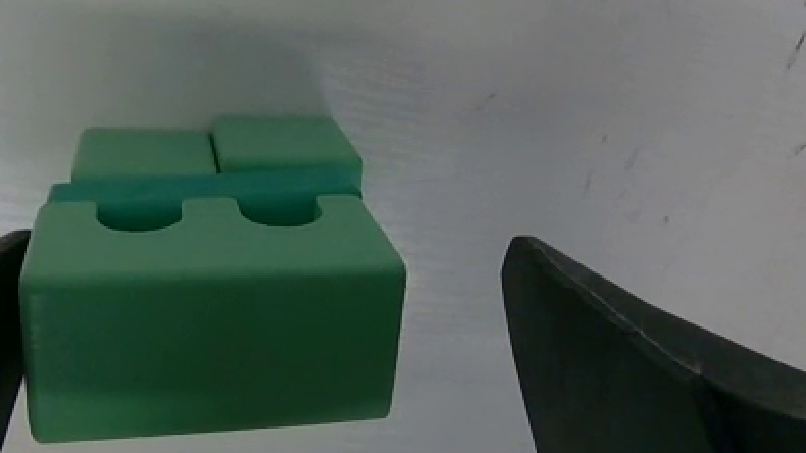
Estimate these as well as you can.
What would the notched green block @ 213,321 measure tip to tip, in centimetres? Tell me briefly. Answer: 6 centimetres, roughly.
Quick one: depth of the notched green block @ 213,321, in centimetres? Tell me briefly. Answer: About 12 centimetres.
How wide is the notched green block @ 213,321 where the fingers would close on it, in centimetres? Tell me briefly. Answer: That'd be about 4 centimetres.
